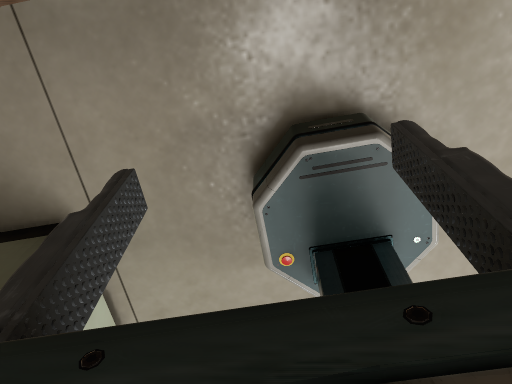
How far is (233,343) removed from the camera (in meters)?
0.07

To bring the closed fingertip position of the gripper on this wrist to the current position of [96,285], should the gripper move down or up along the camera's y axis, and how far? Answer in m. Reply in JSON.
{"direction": "down", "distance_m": 0.047}

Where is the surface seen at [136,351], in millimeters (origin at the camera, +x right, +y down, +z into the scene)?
(-22, 29, 74)

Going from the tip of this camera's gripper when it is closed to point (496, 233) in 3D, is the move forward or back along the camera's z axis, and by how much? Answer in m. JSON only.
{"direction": "back", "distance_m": 0.097}

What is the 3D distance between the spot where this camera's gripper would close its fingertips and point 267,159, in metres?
1.16

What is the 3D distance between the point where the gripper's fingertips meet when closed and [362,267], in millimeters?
999

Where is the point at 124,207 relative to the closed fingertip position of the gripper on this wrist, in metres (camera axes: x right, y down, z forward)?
(-0.064, 0.020, -0.022)

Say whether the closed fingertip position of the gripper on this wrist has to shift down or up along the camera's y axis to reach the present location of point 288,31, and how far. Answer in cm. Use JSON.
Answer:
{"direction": "up", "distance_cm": 47.5}

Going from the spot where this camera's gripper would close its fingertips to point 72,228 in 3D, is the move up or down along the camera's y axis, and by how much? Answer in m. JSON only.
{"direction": "down", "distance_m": 0.026}

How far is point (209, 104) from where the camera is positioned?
133.2 centimetres

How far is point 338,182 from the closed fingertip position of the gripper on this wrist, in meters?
0.98

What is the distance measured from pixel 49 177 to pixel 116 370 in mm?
1549

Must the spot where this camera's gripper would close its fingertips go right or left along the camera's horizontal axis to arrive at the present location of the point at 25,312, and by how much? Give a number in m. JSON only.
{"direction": "left", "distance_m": 0.067}

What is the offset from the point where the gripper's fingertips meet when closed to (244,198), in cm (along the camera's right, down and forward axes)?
(-4.6, 3.6, 126.9)

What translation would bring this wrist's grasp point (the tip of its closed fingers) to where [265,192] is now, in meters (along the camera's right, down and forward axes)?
(0.024, 0.014, 0.979)

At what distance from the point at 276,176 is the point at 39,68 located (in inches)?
32.62

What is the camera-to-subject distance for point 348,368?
6.2 cm

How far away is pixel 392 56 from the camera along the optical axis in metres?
1.27

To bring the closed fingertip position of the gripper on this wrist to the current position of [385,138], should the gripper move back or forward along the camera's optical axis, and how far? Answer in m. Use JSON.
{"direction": "forward", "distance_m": 0.907}
